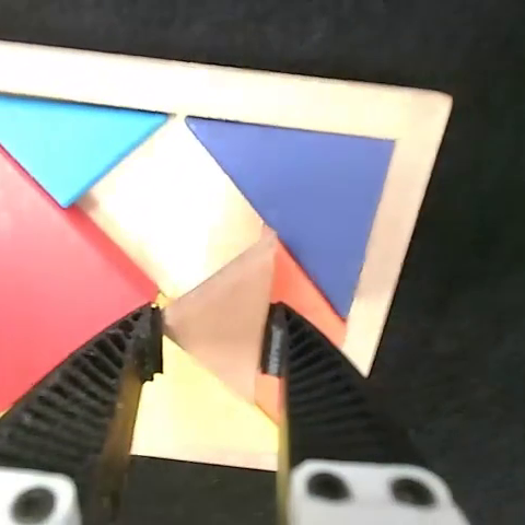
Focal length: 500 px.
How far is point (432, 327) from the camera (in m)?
0.143
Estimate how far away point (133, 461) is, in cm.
17.2
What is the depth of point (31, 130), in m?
0.117
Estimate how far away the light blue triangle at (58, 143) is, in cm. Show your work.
Actual size ≈ 2.3 cm
Edges: (52, 196), (64, 100)
Size in the image = √((64 − 52)² + (196 − 100)²) = 97 px
Depth = focal length × actual size / size in the image = 500 × 2.3 / 97 = 11.9 cm
